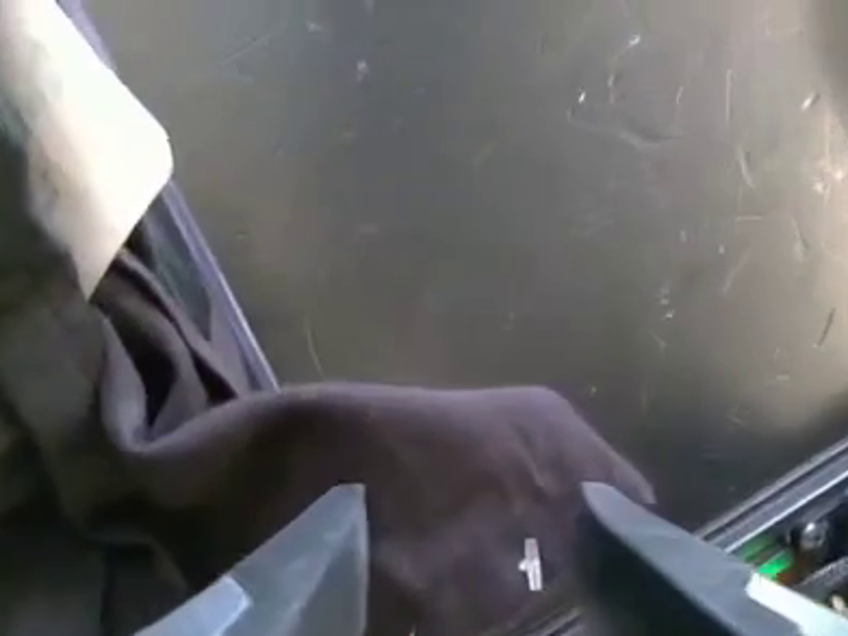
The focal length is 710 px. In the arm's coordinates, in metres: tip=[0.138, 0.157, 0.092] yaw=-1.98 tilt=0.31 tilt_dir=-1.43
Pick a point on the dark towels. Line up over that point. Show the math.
Dark towels: at (415, 489)
Going straight down, the gripper lands at: (435, 477)
Offset right in the picture: about -0.004 m
Offset up in the picture: about -0.002 m
Picture right, in the arm's axes = (cos(yaw), sin(yaw)) = (cos(-1.98), sin(-1.98)) = (-0.398, -0.917)
Picture up, in the arm's axes = (-sin(yaw), cos(yaw)) = (0.917, -0.398)
Move = offset right * picture right + offset up * picture up = -0.004 * (-0.398, -0.917) + (-0.002) * (0.917, -0.398) = (0.000, 0.004) m
Target = tip + move = (0.138, 0.157) + (0.000, 0.004) = (0.138, 0.161) m
Distance to move = sqrt(0.000^2 + 0.004^2) = 0.004 m
Lined up before moving (within 0.02 m)? 0.004 < 0.02, so yes
